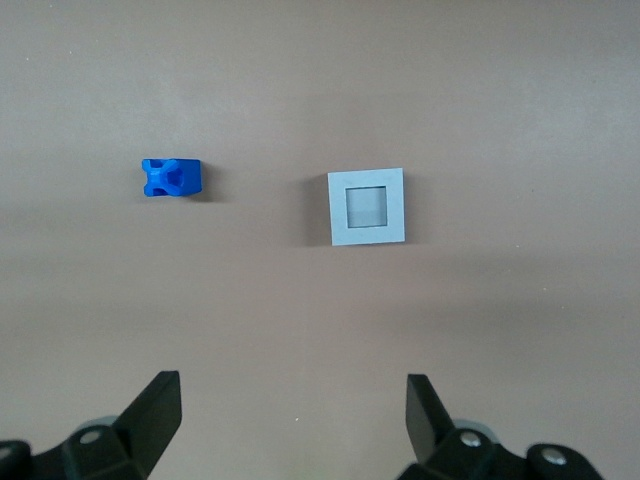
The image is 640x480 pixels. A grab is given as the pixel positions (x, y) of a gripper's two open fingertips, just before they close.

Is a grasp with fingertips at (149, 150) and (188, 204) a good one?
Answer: Yes

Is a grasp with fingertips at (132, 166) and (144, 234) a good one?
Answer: No

